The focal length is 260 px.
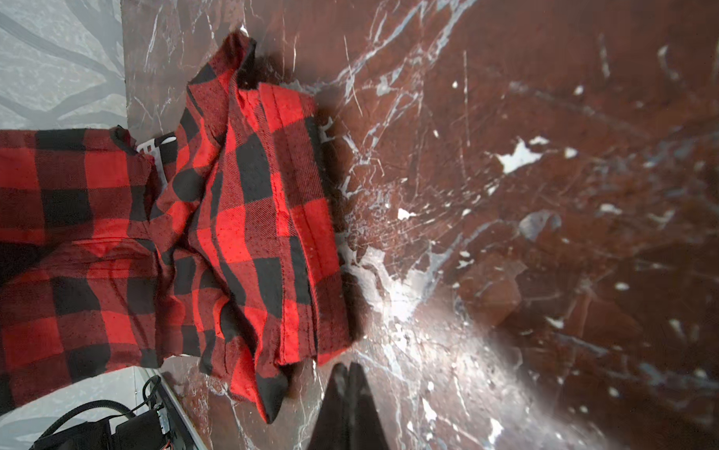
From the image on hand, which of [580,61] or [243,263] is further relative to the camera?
[243,263]

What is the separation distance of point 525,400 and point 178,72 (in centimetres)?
42.7

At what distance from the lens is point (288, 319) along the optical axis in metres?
0.149

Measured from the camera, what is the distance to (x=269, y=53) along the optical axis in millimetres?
191

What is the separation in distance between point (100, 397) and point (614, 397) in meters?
0.905

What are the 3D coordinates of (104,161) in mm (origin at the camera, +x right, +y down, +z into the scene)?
(-274, -64, 268)

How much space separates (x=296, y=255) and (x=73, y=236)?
0.293m

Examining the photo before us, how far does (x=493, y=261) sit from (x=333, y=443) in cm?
8.0

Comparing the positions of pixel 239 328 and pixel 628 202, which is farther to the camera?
pixel 239 328

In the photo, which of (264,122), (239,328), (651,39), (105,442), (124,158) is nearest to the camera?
(651,39)

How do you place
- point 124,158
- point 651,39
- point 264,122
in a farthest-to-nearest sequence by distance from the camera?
point 124,158, point 264,122, point 651,39

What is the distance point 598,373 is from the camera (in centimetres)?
8.9

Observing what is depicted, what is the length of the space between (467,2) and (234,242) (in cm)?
18.5

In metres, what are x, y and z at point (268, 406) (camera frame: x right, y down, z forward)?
(-0.068, 0.126, 0.194)

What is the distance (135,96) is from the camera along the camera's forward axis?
46.9 centimetres

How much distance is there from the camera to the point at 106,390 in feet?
1.941

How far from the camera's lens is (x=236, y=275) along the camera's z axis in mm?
204

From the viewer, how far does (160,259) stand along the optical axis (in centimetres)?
27.0

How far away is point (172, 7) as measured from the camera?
316 mm

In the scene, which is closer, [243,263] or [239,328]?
[243,263]

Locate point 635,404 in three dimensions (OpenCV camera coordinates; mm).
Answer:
(82, 50, 84)

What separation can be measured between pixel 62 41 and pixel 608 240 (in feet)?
2.850

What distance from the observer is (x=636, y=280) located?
8.3cm
